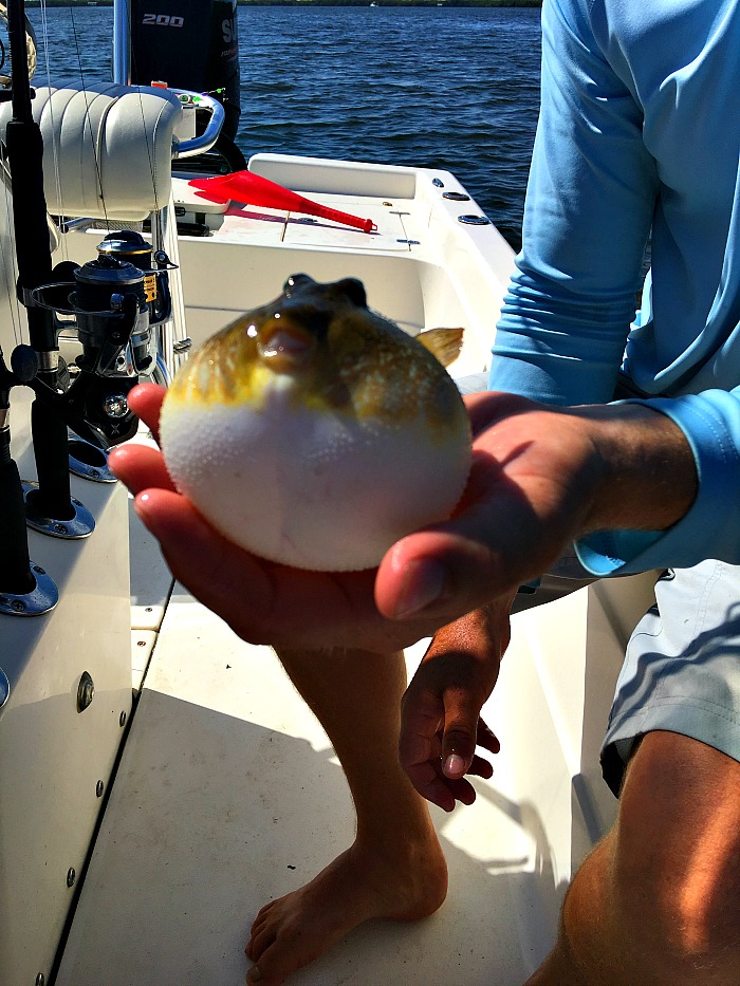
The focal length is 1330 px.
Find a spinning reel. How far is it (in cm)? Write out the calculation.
Location: (109, 332)
Edges: (92, 442), (126, 230)
Apparent size = √((126 − 92)² + (442 − 230)²) = 215 px
Actual size ≈ 14.0 cm
Distance = focal length × actual size ÷ apparent size = 1330 × 14.0 ÷ 215 = 86.6 cm
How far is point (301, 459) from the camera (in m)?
0.54
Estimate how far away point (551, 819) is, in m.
1.04
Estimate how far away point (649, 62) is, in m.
0.87
